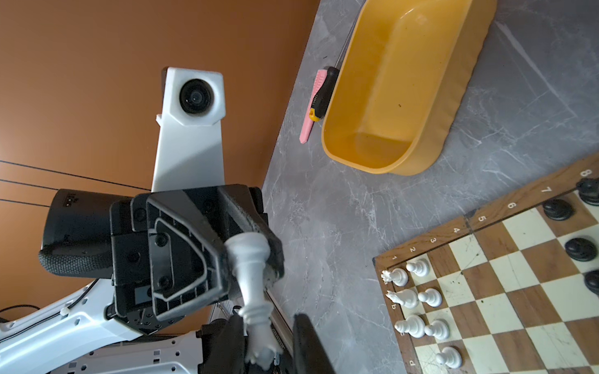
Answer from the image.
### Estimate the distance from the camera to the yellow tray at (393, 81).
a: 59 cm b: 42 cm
b

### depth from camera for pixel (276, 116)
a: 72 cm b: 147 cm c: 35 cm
a

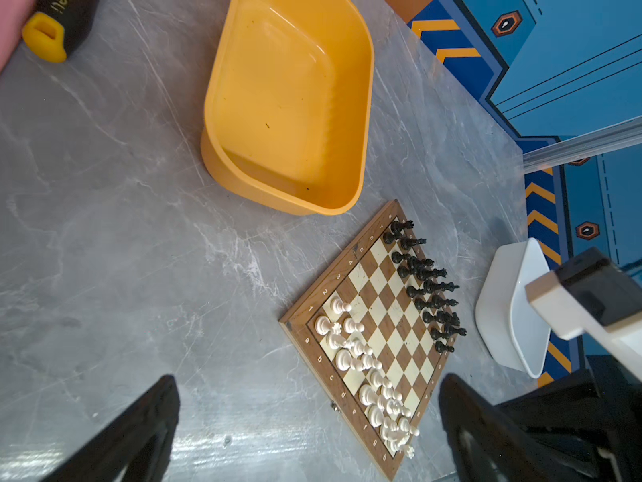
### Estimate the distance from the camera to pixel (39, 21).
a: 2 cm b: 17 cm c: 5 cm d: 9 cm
b

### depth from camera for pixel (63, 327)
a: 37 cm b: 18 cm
b

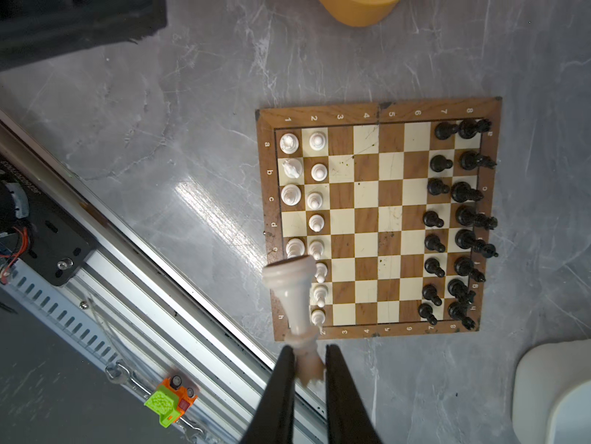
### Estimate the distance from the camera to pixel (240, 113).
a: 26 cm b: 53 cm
a

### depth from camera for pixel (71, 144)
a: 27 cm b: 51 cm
a

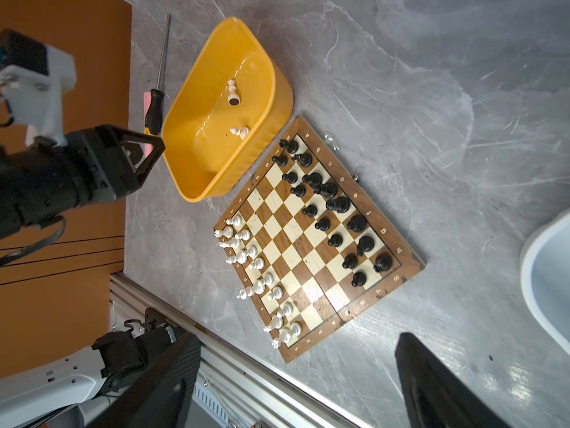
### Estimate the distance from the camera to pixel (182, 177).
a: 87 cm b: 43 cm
b

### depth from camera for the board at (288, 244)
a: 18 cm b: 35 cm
b

